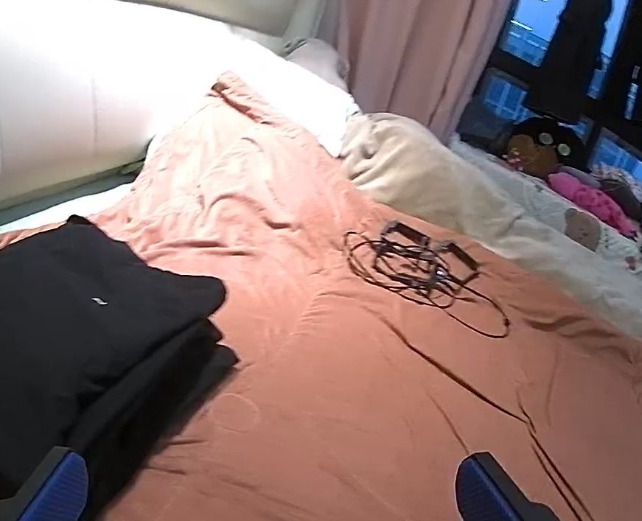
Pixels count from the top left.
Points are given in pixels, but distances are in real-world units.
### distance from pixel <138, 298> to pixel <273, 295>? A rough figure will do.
31 centimetres

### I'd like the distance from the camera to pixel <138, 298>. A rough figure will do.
41 centimetres

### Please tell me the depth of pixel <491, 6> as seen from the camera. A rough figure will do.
142 centimetres

